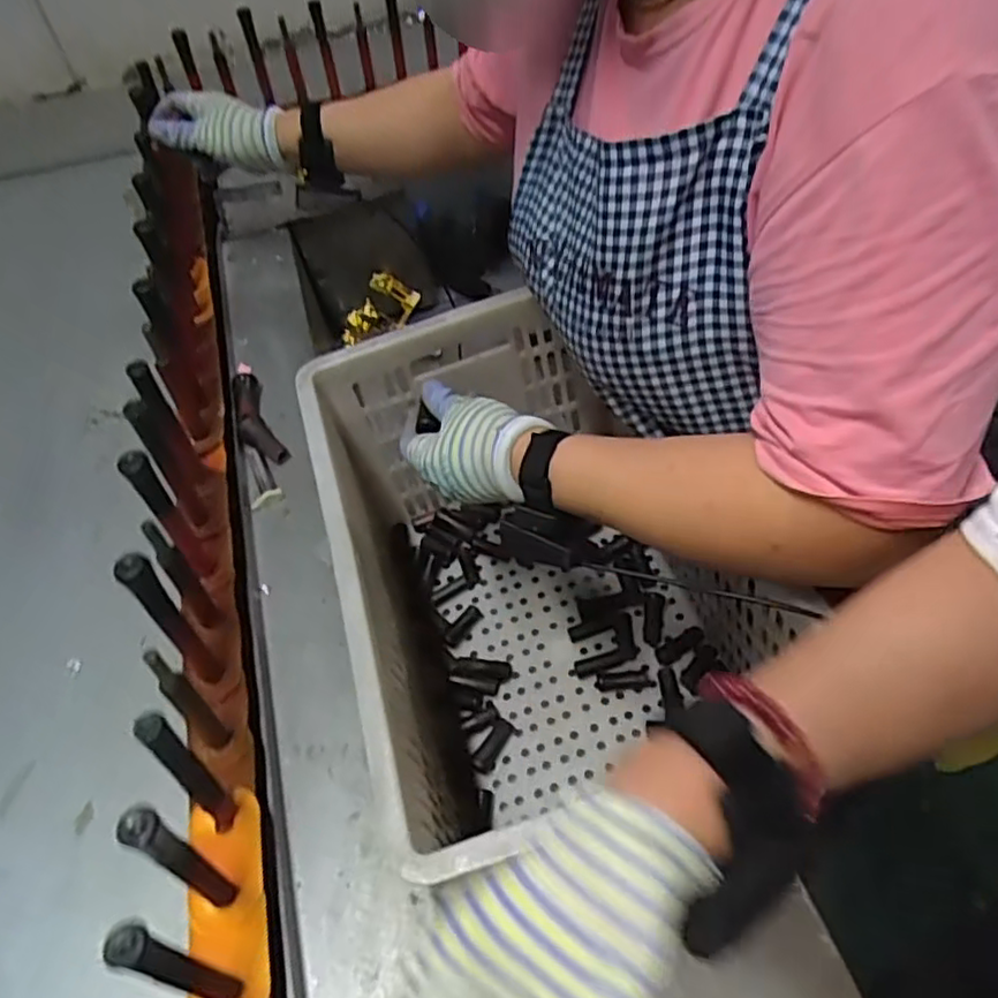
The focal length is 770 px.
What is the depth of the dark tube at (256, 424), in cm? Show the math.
Opposite edges: (239, 370), (280, 465)
Real size: about 10.4 cm
Apparent size = sqrt((280 - 239)^2 + (465 - 370)^2) = 103 px
Depth = focal length * real size / apparent size = 770 * 10.4 / 103 = 77.7 cm
